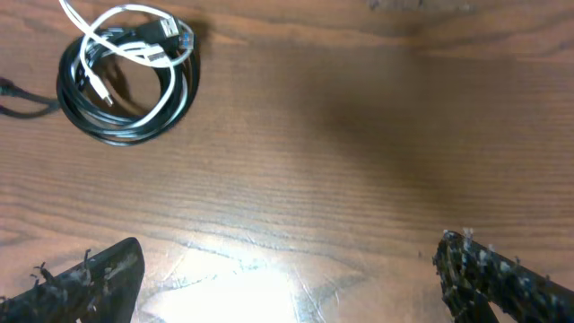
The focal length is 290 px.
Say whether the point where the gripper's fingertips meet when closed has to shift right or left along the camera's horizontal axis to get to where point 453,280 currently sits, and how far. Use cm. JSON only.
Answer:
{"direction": "right", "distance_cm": 5.1}

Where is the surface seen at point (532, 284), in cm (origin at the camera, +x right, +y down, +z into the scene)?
(5.3, 2.7, 6.2)

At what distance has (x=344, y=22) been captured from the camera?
0.785ft

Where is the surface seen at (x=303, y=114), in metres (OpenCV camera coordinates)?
(0.015, -0.037, 0.235)

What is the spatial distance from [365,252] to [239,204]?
105 millimetres

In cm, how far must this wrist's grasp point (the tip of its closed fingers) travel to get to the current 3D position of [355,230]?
14.3

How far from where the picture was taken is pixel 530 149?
22.1 centimetres

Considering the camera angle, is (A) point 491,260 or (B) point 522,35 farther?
(B) point 522,35

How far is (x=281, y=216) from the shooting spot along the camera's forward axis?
0.23 meters

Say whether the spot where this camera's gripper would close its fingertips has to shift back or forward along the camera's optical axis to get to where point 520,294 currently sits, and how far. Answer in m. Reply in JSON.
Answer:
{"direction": "back", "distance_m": 0.032}

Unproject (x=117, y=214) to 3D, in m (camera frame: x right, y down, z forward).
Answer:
(-0.139, 0.045, 0.239)

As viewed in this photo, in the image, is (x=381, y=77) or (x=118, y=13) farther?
(x=118, y=13)

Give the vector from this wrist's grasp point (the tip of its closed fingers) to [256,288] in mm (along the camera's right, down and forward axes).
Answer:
(-22, 65, 132)

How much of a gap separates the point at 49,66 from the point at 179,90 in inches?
5.12

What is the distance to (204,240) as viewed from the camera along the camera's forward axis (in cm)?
23.3

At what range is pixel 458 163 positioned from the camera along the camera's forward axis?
224mm

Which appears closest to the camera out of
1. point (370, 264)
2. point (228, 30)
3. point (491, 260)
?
point (491, 260)

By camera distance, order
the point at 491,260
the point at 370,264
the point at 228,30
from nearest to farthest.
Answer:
the point at 491,260 < the point at 370,264 < the point at 228,30

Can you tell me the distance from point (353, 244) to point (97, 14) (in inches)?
11.60

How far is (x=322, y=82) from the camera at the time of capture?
236 millimetres

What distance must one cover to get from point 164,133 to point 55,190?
0.11 metres

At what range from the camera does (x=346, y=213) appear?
0.23 metres

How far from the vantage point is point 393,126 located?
9.04 inches

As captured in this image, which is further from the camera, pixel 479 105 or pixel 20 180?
pixel 20 180

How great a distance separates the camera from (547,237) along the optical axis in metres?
0.21

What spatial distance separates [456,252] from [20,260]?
0.32 meters

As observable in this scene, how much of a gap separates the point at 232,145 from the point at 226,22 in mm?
106
